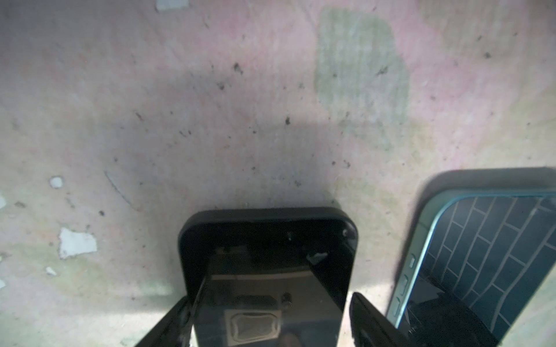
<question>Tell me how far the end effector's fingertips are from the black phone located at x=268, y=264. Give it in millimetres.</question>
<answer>about 25 mm</answer>
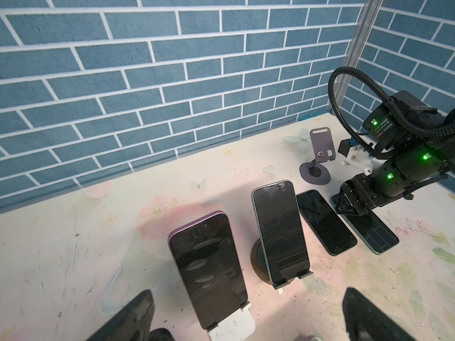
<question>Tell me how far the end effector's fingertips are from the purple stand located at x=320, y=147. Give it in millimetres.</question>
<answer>about 429 mm</answer>
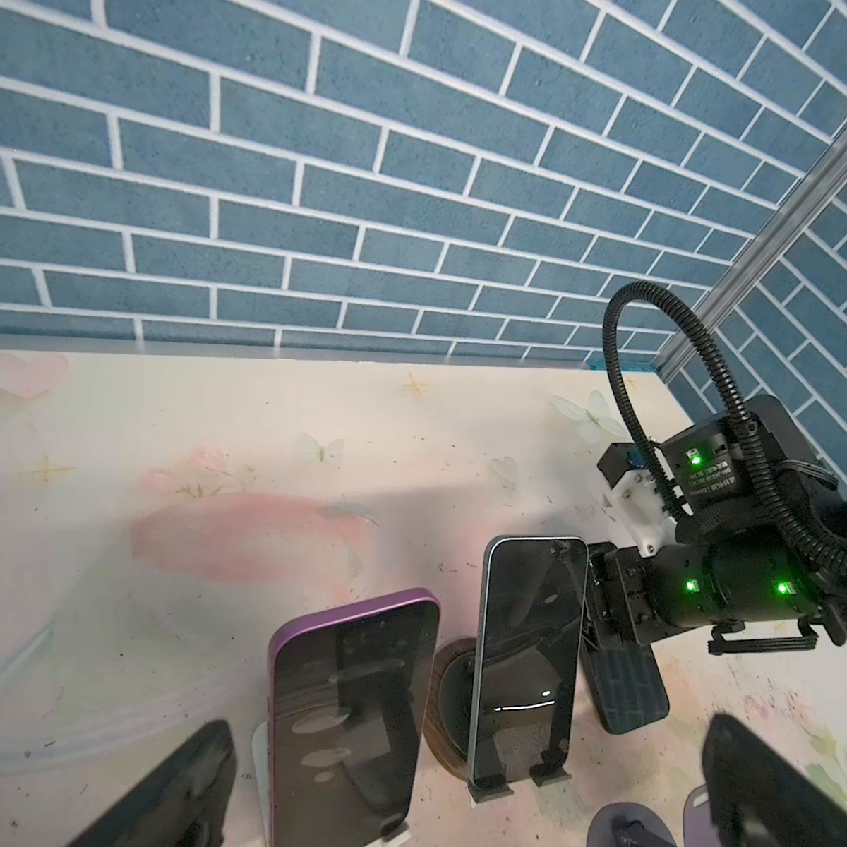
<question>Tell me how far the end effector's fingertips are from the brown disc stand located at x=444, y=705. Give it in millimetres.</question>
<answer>about 265 mm</answer>
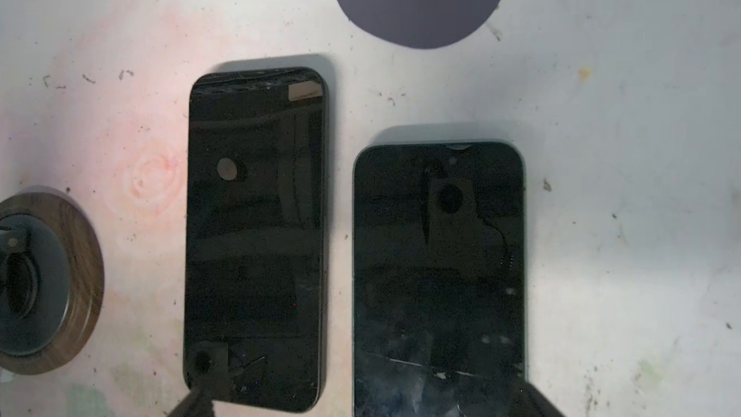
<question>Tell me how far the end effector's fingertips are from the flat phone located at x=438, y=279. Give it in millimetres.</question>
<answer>about 78 mm</answer>
